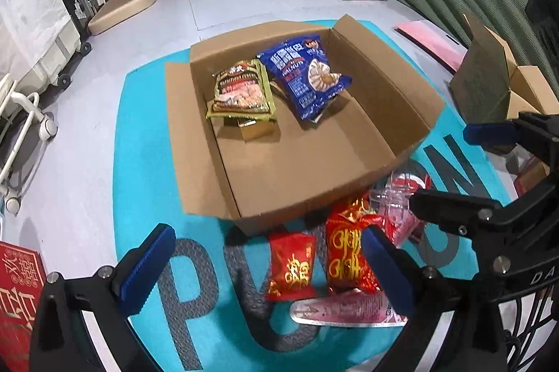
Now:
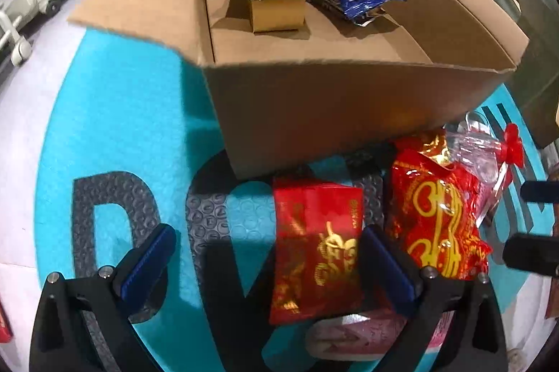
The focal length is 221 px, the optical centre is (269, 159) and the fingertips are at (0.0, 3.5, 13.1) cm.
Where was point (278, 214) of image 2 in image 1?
[270, 252]
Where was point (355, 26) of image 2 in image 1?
[310, 122]
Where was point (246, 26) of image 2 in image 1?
[238, 135]
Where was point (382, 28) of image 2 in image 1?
[334, 109]
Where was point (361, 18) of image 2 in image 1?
[315, 113]
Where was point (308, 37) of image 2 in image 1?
[279, 138]
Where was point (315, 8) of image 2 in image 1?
[283, 104]
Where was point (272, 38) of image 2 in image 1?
[257, 146]
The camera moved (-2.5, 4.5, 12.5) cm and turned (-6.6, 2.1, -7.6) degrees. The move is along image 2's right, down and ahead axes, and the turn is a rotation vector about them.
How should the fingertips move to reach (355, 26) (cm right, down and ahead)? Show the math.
In image 1: (310, 122)
Lens distortion: too large to triangulate
Depth ≈ 18.2 cm
Right of the camera ≈ 8.7 cm
Down from the camera ≈ -13.5 cm
From the fingertips = (right, down, depth) - fingertips = (8.7, -13.5, 18.2) - (0.0, 3.5, 13.1) = (8.7, -17.0, 5.1) cm
Would the fingertips close on that exact spot? no
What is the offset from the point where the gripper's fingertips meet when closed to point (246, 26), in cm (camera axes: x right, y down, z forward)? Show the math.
In image 1: (238, 135)
Lens distortion: too large to triangulate
Depth ≈ 17.1 cm
Right of the camera ≈ -2.1 cm
Down from the camera ≈ -11.9 cm
From the fingertips = (right, down, depth) - fingertips = (-2.1, -11.9, 17.1) - (0.0, 3.5, 13.1) = (-2.1, -15.4, 4.0) cm
Would the fingertips close on that exact spot? no
